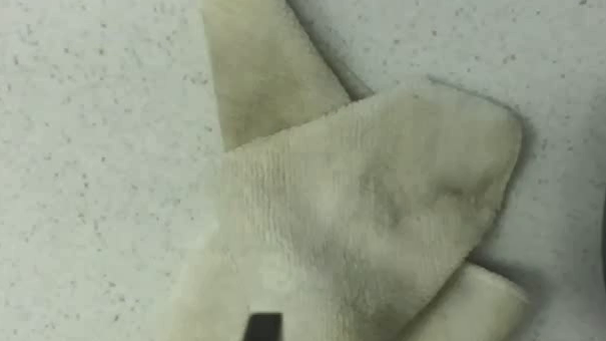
Input: is the camera less than 500 millimetres away from the surface at (318, 51)
Write 1 for yes and 0 for no.
Output: 1
Input: How far off is the surface at (165, 220) from the surface at (318, 51)?
Output: ~96 millimetres
Input: Of the surface at (390, 122) and the surface at (66, 318), which one is farther from the camera?
Output: the surface at (66, 318)
